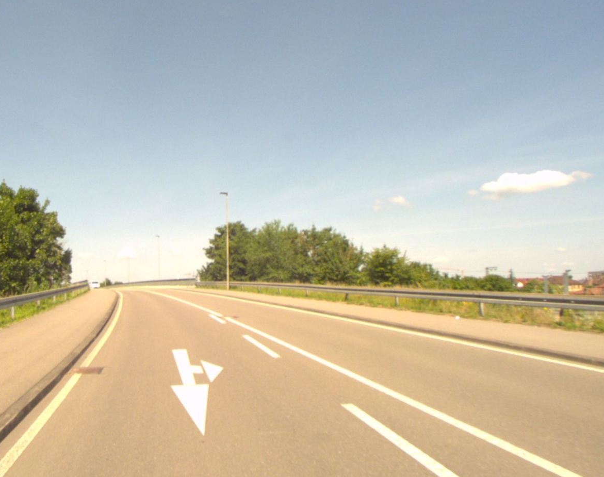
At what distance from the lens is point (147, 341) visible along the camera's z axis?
34.8 feet

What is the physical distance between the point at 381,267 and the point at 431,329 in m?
10.4

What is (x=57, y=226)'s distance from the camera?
41520 millimetres

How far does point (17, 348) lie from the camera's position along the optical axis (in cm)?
834

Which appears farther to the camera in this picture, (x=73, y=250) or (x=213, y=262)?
(x=213, y=262)

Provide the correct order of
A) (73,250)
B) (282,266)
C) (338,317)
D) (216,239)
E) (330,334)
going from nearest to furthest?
(330,334), (338,317), (282,266), (73,250), (216,239)

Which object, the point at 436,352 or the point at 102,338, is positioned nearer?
the point at 436,352

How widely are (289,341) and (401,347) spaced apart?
240 cm

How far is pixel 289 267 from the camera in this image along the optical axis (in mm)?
39129

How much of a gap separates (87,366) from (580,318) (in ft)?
35.2

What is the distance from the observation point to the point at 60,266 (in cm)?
4287

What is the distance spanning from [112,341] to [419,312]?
10477 mm

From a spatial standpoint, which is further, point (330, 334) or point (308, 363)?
point (330, 334)

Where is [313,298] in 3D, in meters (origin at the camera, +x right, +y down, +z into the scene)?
(0.36, 3.17, 25.48)

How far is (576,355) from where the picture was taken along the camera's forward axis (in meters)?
9.62

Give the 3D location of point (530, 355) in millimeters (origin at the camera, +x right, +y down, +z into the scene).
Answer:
(3756, 2087, 9559)

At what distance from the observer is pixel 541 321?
1319 cm

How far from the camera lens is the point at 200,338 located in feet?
38.2

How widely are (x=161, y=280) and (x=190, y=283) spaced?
18726 mm

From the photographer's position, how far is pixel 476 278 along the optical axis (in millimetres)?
90167

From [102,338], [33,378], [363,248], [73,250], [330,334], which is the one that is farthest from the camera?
[73,250]

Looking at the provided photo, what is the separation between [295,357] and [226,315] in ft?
30.9

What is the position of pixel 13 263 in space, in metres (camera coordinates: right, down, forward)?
(-15.10, 1.19, 21.80)
